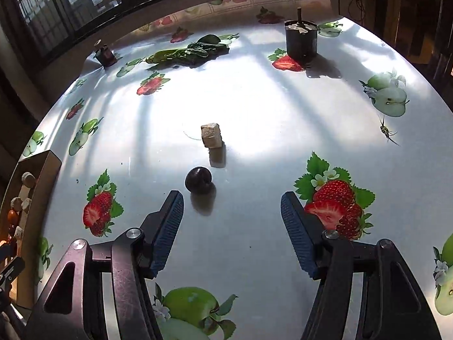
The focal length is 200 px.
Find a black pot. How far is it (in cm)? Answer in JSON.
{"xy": [301, 44], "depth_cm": 28.9}
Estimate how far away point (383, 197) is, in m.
0.142
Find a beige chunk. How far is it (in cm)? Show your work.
Position in the image: (211, 137)
Edge pixels: (208, 123), (213, 148)
Size in the image = sqrt((213 - 208)**2 + (148 - 123)**2) = 25 px
Physical size ~ 2.6 cm
Distance = focal length * physical size / size in the image = 200 * 2.6 / 25 = 20.8 cm
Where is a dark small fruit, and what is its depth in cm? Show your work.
Position in the image: (198, 179)
Edge pixels: (198, 166), (198, 194)
Size in the image = 194 - 166 = 28 px
Physical size ~ 2.7 cm
Distance = focal length * physical size / size in the image = 200 * 2.7 / 28 = 19.3 cm
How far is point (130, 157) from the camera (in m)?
0.242
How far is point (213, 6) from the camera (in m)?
0.489
